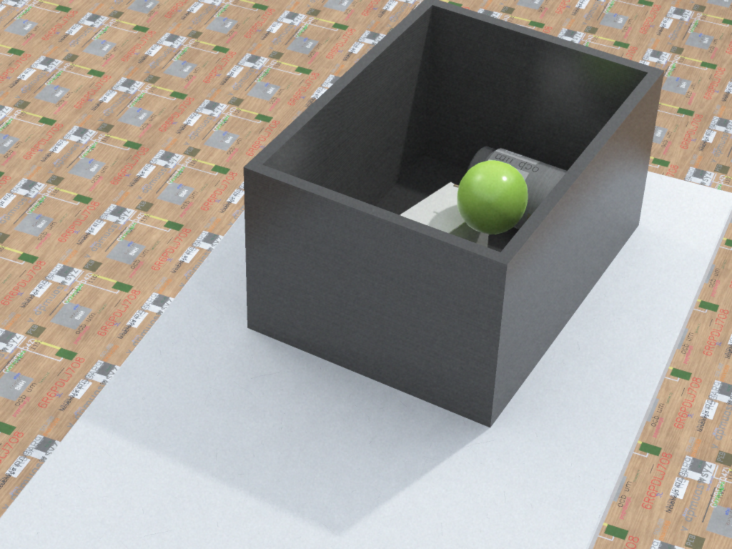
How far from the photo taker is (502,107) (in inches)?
79.36

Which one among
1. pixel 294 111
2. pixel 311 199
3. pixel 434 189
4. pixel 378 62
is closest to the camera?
pixel 311 199

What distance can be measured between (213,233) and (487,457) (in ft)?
4.971

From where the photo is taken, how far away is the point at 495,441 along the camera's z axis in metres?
1.744

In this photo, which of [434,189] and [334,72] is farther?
[334,72]

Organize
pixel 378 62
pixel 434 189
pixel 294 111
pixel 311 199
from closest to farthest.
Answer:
pixel 311 199 < pixel 378 62 < pixel 434 189 < pixel 294 111

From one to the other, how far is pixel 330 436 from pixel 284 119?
178.3cm

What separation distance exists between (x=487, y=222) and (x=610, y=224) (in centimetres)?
15.7

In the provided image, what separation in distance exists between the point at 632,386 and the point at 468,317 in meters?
0.238

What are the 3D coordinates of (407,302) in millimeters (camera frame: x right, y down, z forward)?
(42, 28, 1716)

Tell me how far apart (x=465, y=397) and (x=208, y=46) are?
2.051 m

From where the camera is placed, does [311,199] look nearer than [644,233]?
Yes

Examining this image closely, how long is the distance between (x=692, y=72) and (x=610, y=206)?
6.007 feet

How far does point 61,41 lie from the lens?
3655mm

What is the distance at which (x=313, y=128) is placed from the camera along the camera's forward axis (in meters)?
1.810

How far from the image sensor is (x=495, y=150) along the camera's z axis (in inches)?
78.66

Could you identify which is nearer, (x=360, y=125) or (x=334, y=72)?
(x=360, y=125)

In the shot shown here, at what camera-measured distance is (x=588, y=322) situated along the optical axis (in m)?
1.890

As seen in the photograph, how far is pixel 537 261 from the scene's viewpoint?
170.2cm

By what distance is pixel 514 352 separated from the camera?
5.715 ft

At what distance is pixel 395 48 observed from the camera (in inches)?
76.03

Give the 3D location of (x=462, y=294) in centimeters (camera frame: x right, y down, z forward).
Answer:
(9.6, 2.0, 167.0)

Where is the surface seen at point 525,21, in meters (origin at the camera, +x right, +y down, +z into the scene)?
(0.356, -0.564, 3.770)
